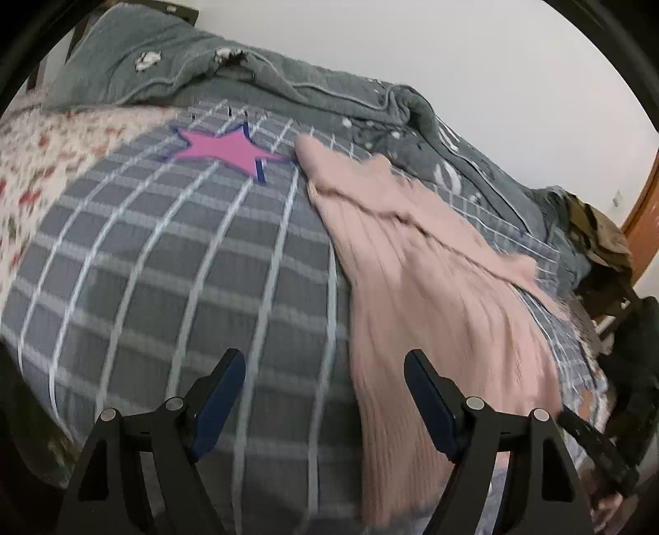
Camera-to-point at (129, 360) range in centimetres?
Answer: 10 cm
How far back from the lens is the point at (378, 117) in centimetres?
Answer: 45 cm
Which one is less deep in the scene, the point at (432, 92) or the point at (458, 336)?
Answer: the point at (458, 336)
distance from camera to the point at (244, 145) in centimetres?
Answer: 28 cm
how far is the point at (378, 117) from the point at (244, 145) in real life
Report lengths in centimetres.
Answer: 33 cm
